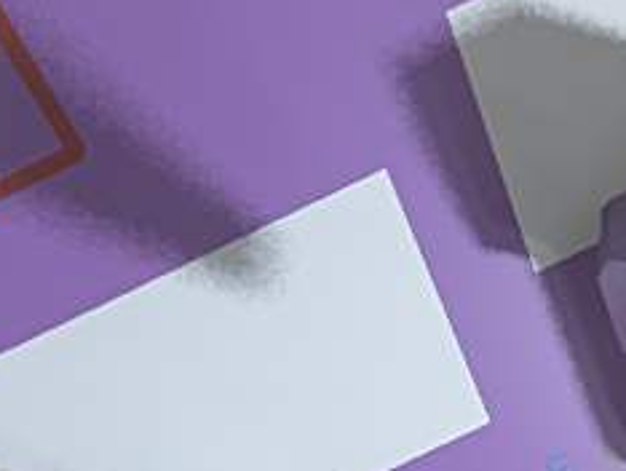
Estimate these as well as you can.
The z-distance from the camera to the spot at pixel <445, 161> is 0.121 metres.
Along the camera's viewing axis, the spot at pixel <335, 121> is 0.115 metres out.
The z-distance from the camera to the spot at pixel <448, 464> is 0.142 metres.
